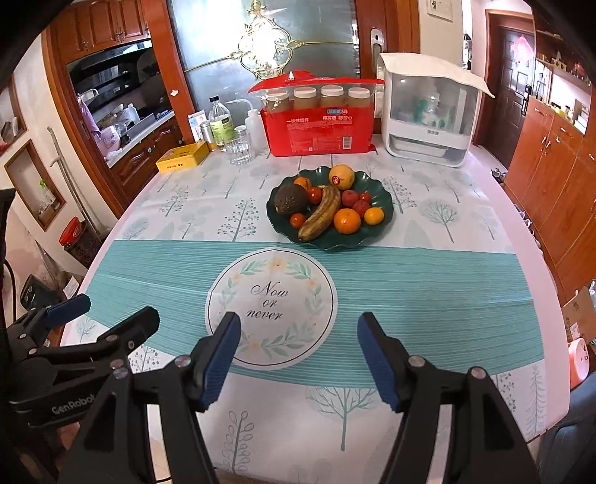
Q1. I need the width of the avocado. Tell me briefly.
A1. The real width of the avocado is roughly 2.5 in.

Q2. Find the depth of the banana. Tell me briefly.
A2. The banana sits 14.6 in from the camera.

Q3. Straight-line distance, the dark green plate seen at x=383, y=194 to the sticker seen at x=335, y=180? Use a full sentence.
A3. The straight-line distance between the dark green plate and the sticker is 4.0 in.

